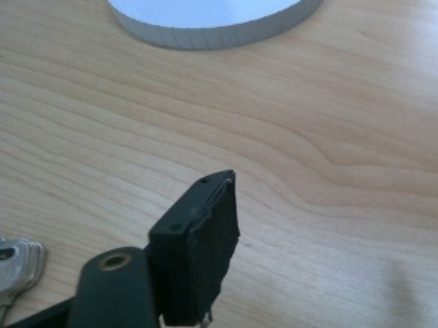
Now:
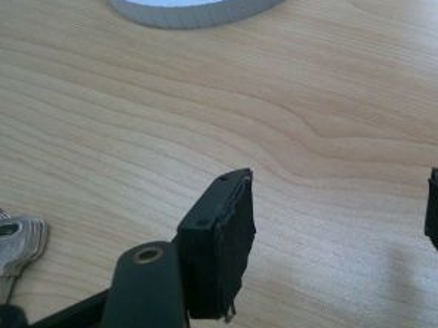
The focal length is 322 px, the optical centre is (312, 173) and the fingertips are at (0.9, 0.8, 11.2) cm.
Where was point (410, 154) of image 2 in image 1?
[423, 184]
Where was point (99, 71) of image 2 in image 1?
[106, 89]
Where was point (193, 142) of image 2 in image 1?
[202, 165]
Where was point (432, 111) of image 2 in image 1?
out of view
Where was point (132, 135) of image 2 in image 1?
[139, 155]
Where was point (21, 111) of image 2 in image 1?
[22, 127]
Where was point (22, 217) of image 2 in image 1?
[18, 241]
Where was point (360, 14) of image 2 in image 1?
[369, 43]
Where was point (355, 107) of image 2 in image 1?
[367, 134]
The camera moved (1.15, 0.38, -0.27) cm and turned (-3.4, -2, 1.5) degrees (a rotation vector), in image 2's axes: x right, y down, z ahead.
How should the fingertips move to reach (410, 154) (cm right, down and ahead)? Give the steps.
Match in image 1: (423, 184)
Lens distortion: small
With the camera's turn undone = (423, 184) rotated by (3.4, 2, -1.5) degrees = (436, 162)
Parallax in x = 436 − 410 = 26 px
Pixels from centre = 436 − 312 = 124 px
Depth = (focal length × move right − pixels from centre × move ahead) ÷ parallax = (322 × 1.15 − 124 × (-0.27)) ÷ 26 = (370.3 − (-33.48)) ÷ 26 = 403.78 ÷ 26 = 15.5 cm
Right of the camera = (x − centre x) × depth ÷ focal length = (410 − 312) × 15.5 ÷ 322 = 4.7 cm
Down from the camera = (y − centre y) × depth ÷ focal length = (154 − 173) × 15.5 ÷ 322 = -0.9 cm
From the fingertips = (right, down, depth) − fingertips = (4.7, -0.9, 15.5) − (0.9, 0.8, 11.2) = (3.8, -1.7, 4.3) cm
Between the fingers? no
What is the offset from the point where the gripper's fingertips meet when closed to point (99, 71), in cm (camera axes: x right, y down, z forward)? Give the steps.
Match in image 1: (106, 89)
Lens distortion: small
With the camera's turn undone = (106, 89) rotated by (3.4, 2, -1.5) degrees = (116, 76)
Parallax in x = 116 − 99 = 17 px
Pixels from centre = 116 − 312 = -196 px
Depth = (focal length × move right − pixels from centre × move ahead) ÷ parallax = (322 × 1.15 − (-196) × (-0.27)) ÷ 17 = (370.3 − 52.92) ÷ 17 = 317.38 ÷ 17 = 18.7 cm
Right of the camera = (x − centre x) × depth ÷ focal length = (99 − 312) × 18.7 ÷ 322 = -12.4 cm
Down from the camera = (y − centre y) × depth ÷ focal length = (71 − 173) × 18.7 ÷ 322 = -5.9 cm
From the fingertips = (right, down, depth) − fingertips = (-12.4, -5.9, 18.7) − (0.9, 0.8, 11.2) = (-13.3, -6.7, 7.5) cm
Between the fingers? no
